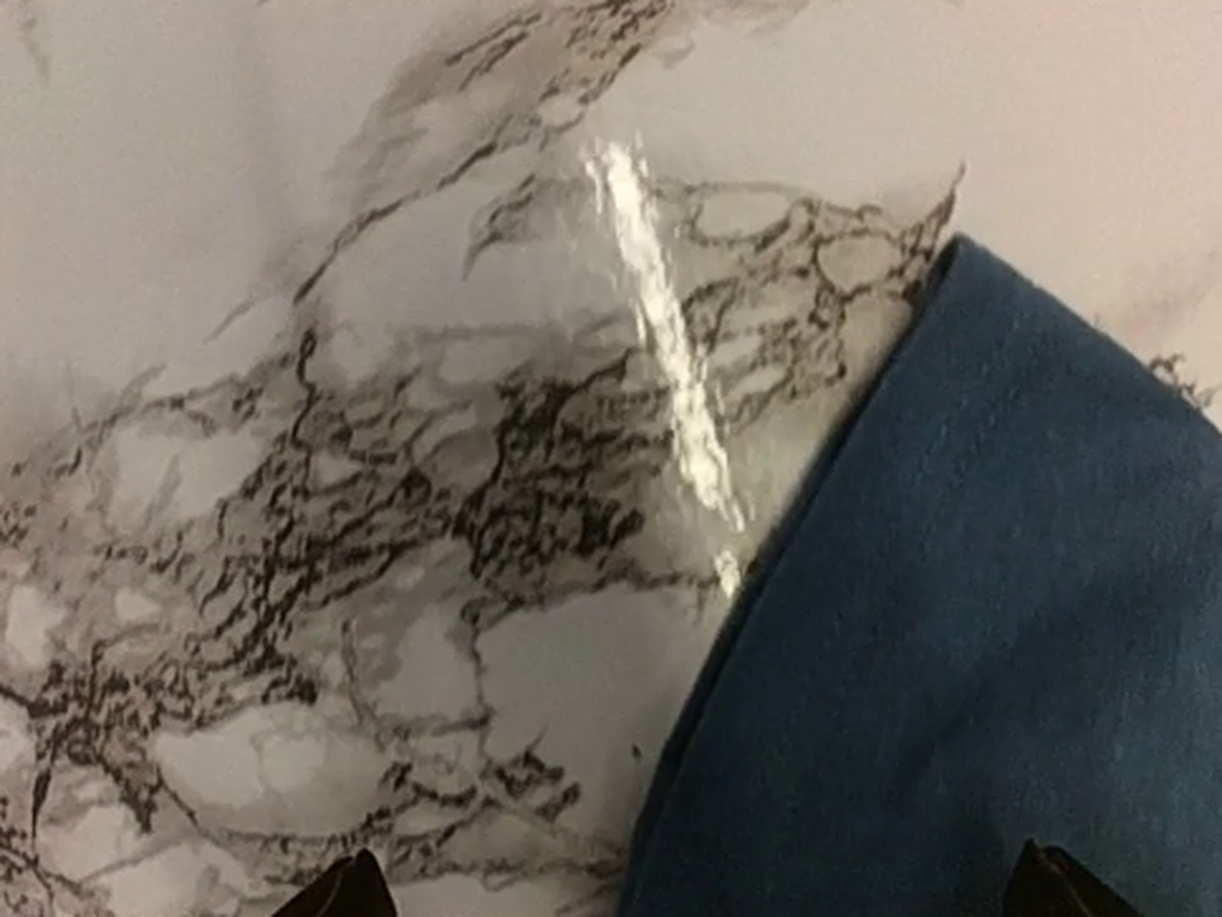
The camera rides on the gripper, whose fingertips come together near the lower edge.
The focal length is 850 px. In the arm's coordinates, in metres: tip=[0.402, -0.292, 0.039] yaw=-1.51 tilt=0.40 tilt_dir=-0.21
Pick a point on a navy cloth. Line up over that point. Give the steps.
Navy cloth: at (1021, 625)
Where the gripper would land: (680, 813)
Offset right in the picture ≈ 0.052 m
Offset up in the picture ≈ 0.027 m
Picture right, in the arm's axes = (cos(yaw), sin(yaw)) = (cos(-1.51), sin(-1.51)) = (0.061, -0.998)
Picture up, in the arm's axes = (-sin(yaw), cos(yaw)) = (0.998, 0.061)
Move = offset right × picture right + offset up × picture up = 0.052 × (0.061, -0.998) + 0.027 × (0.998, 0.061) = (0.030, -0.050) m
Goal = tip + move = (0.402, -0.292) + (0.030, -0.050) = (0.432, -0.342) m
Distance to move = √(0.030² + (-0.050)²) = 0.058 m
Lined up already (within 0.02 m)? 0.058 ≥ 0.02, so no
